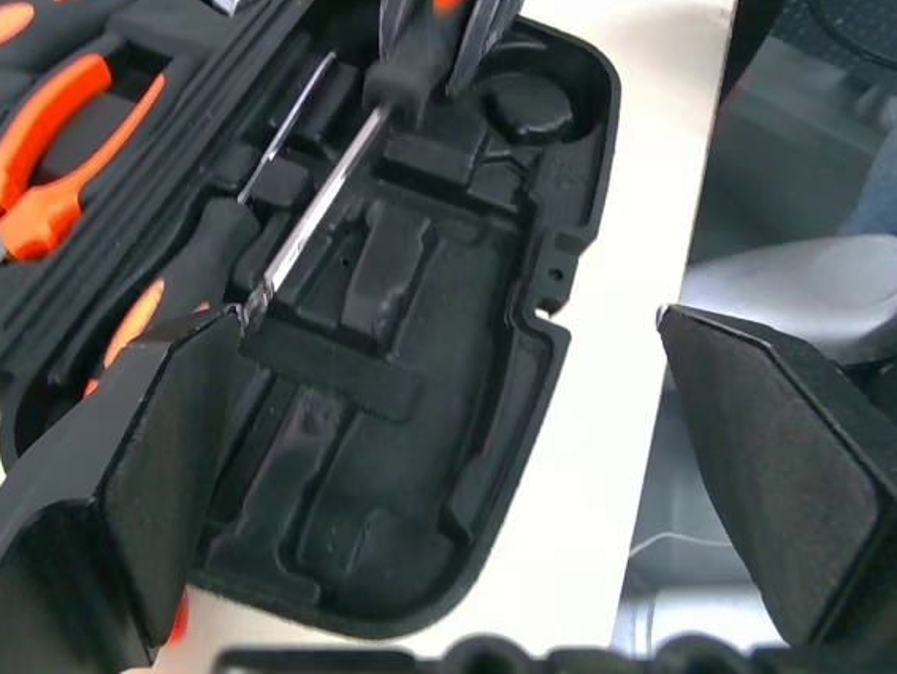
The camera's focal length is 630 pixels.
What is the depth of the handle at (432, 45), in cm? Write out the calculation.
Actual size ≈ 2.1 cm
Edges: (404, 29), (453, 58)
Size in pixels = √((453 − 404)² + (58 − 29)²) = 57 px
Distance = focal length × actual size ÷ size in pixels = 630 × 2.1 ÷ 57 = 23.2 cm
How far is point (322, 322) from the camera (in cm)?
20.2
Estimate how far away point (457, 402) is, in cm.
19.6
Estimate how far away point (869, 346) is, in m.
0.38
